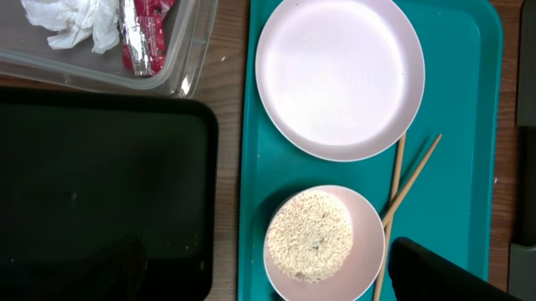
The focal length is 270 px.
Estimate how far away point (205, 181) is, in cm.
27.5
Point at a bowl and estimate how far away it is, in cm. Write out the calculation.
Location: (347, 284)
Edge pixels: (264, 243), (383, 243)
Span in the image = 383 - 264 = 119 px
Actual span ≈ 11.6 cm
Depth = focal length × actual span / span in the image = 270 × 11.6 / 119 = 26.3 cm
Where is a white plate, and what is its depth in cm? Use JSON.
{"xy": [339, 63], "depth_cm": 29.4}
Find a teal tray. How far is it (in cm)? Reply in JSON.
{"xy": [444, 213], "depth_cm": 33.0}
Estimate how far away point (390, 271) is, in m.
0.095
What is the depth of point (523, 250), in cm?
33.8
